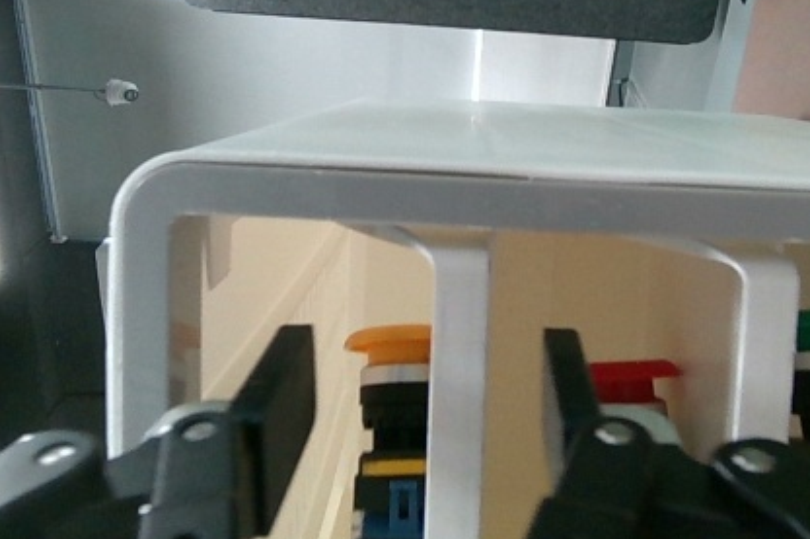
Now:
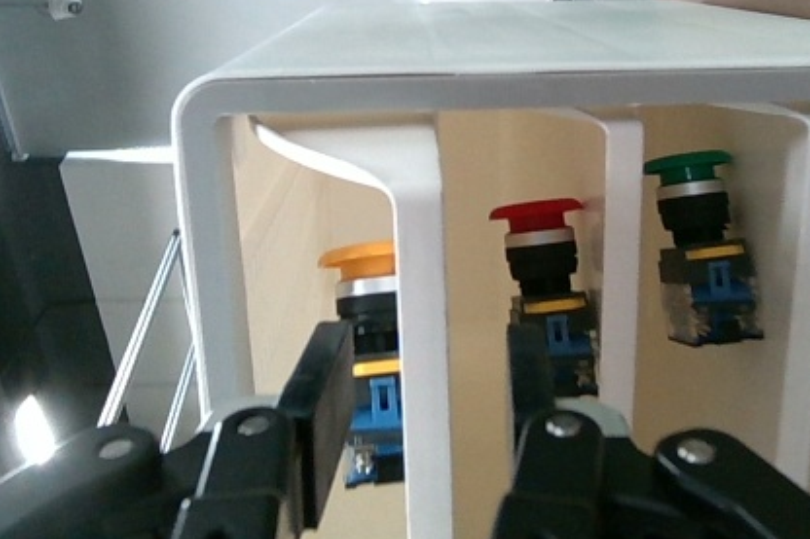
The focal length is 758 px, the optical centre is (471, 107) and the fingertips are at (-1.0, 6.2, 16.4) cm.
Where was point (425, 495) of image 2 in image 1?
out of view
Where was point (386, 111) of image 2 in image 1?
[425, 226]
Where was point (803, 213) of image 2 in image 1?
out of view
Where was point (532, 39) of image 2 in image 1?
[622, 143]
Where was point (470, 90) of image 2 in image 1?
[545, 203]
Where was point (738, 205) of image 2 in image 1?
out of view
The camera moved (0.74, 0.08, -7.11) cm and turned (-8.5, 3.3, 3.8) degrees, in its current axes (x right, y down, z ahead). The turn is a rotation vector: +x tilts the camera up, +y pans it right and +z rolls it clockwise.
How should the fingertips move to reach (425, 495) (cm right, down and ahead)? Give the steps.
Match in image 1: out of view, so can't triangulate
Depth ≈ 23.4 cm
Right of the camera = (x − centre x) × depth / focal length = (425 − 471) × 23.4 / 758 = -1.4 cm
Down from the camera = (y − centre y) × depth / focal length = (495 − 107) × 23.4 / 758 = 12.0 cm
From the fingertips = (right, down, depth) − fingertips = (-1.4, 12.0, 23.4) − (-1.0, 6.2, 16.4) = (-0.4, 5.8, 7.0) cm
Between the fingers? no
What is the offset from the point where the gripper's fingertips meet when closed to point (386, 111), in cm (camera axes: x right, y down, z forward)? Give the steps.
Match in image 1: (425, 226)
Lens distortion: small
Corrected for the turn = (425, 226) rotated by (8.5, -3.3, -3.8) degrees = (386, 117)
Parallax in y = 117 − 111 = 6 px, too small to triangulate
Depth ≈ 22.7 cm
Right of the camera = (x − centre x) × depth / focal length = (386 − 471) × 22.7 / 758 = -2.5 cm
Down from the camera = (y − centre y) × depth / focal length = (111 − 107) × 22.7 / 758 = 0.1 cm
From the fingertips = (right, down, depth) − fingertips = (-2.5, 0.1, 22.7) − (-1.0, 6.2, 16.4) = (-1.5, -6.1, 6.3) cm
Between the fingers? no
